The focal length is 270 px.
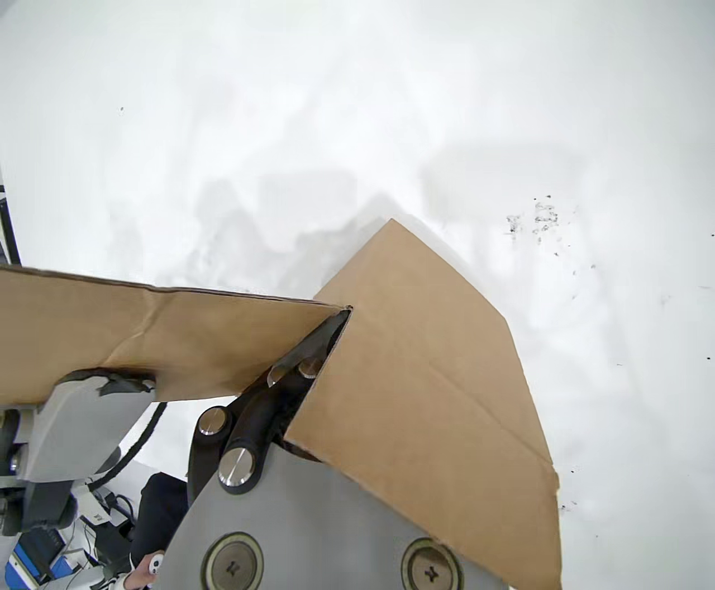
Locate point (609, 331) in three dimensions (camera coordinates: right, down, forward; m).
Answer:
(0.150, 0.018, 0.131)

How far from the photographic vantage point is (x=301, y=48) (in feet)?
0.500

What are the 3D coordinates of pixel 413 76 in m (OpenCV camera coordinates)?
(0.044, -0.119, 0.136)

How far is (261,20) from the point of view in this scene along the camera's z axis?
156 millimetres

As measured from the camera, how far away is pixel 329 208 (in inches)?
6.82

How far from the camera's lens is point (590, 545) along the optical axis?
0.528ft

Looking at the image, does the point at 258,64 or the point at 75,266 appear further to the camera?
the point at 75,266

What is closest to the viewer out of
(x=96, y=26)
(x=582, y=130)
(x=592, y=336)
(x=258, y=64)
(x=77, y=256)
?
(x=582, y=130)

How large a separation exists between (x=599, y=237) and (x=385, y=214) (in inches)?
4.46

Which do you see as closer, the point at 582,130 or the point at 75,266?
the point at 582,130

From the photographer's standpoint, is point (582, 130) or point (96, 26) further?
point (96, 26)

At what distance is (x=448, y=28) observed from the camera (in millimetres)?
123

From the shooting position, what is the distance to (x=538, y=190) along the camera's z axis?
0.421ft

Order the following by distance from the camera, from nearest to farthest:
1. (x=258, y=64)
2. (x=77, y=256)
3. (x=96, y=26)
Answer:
(x=258, y=64) → (x=96, y=26) → (x=77, y=256)

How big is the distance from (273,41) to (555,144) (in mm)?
173

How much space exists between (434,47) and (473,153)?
0.194 feet

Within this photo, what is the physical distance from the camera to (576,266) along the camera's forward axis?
0.427 ft

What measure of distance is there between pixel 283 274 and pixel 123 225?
17.2 cm

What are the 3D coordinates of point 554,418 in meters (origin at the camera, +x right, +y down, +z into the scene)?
(0.136, 0.074, 0.153)

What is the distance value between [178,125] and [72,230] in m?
0.190

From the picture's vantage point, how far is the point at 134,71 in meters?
0.200

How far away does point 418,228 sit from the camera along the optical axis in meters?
0.156

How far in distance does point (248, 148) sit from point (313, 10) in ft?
0.298
